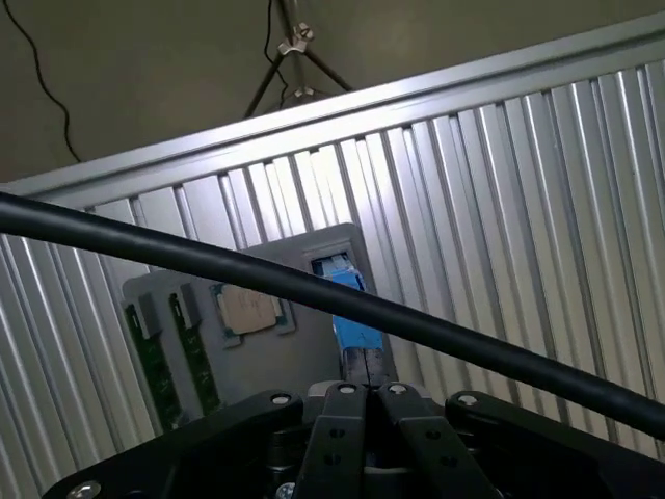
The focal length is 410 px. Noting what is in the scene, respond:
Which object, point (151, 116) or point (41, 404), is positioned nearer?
point (41, 404)

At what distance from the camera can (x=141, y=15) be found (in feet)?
3.78

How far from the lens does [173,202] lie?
1.139ft

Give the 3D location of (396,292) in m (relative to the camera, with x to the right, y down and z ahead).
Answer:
(0.056, 0.034, 0.355)

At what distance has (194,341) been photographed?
1.109 ft

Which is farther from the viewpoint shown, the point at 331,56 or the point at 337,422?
the point at 331,56

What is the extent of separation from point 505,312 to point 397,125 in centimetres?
18.7

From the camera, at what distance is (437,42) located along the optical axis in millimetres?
1183

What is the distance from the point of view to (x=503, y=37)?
118.3 cm

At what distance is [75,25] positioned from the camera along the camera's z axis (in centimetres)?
115.4

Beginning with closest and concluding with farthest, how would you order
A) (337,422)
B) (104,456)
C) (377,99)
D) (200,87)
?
(337,422) < (377,99) < (104,456) < (200,87)

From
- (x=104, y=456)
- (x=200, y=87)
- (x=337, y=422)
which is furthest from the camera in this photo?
(x=200, y=87)

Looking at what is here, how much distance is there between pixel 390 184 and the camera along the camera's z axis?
34.8cm

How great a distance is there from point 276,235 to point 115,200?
141 millimetres

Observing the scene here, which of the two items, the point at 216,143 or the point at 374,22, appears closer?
the point at 216,143

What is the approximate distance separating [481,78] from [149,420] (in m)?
0.42

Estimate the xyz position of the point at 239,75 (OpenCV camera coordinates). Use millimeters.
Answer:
(-264, -508, 1157)

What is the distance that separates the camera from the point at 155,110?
1160 mm

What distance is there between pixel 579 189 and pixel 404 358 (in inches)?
8.26

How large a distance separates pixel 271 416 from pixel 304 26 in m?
0.84

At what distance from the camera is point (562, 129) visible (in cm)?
34.5

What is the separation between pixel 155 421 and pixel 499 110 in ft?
1.34

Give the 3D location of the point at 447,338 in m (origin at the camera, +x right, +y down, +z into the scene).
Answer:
(0.027, 0.020, 0.095)
